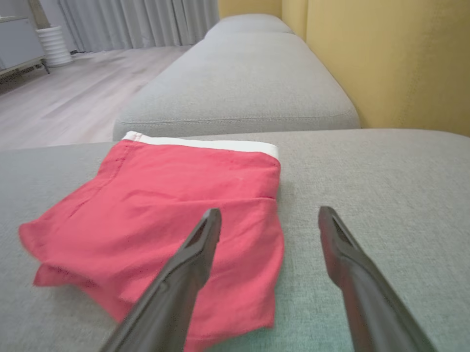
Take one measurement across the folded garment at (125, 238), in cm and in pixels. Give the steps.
Real size ≈ 17.4 cm
Edges: (19, 229), (283, 252)
Apparent size = √((283 − 19)² + (252 − 229)²) = 265 px
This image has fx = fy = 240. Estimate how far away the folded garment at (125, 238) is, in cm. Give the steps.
Distance = focal length × real size ÷ apparent size = 240 × 17.4 ÷ 265 = 15.8 cm
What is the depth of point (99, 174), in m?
0.207
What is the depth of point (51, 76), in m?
2.199
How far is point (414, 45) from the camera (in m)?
0.416
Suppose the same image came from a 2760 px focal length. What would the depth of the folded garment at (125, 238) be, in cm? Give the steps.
Distance = focal length × real size ÷ apparent size = 2760 × 17.4 ÷ 265 = 181.2 cm
